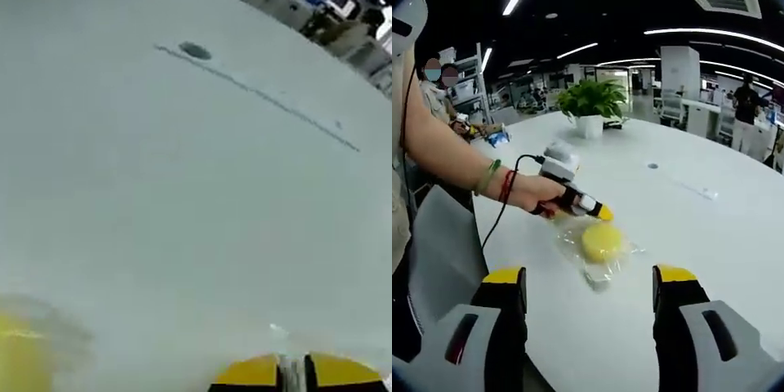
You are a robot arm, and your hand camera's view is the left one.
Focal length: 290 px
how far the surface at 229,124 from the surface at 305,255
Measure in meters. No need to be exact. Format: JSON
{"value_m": 0.13}
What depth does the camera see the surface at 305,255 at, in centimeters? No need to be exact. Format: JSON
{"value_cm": 18}
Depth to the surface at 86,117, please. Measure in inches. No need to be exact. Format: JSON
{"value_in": 7}
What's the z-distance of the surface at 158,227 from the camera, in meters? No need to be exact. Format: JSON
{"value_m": 0.15}
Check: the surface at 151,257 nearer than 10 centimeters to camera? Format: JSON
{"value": false}
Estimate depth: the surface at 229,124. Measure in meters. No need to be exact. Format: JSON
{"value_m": 0.24}
